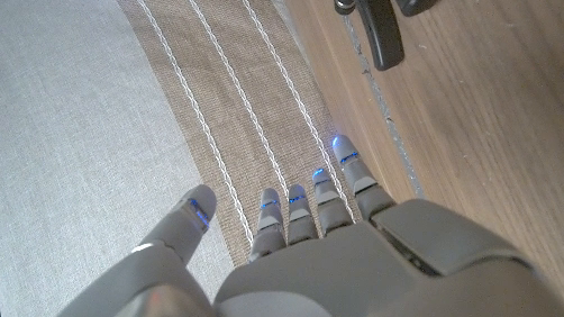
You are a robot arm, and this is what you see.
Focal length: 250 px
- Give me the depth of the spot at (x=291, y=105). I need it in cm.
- 56.4 cm
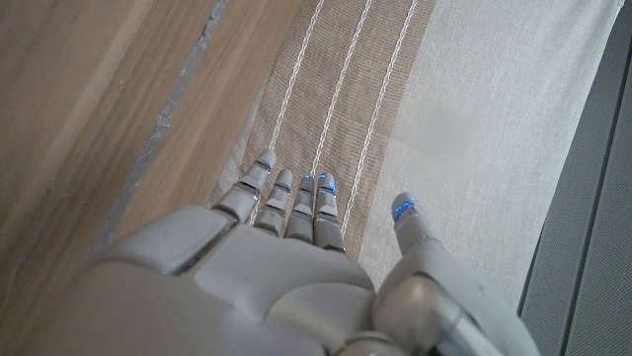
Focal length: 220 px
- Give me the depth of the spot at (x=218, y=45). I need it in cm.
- 27.5 cm
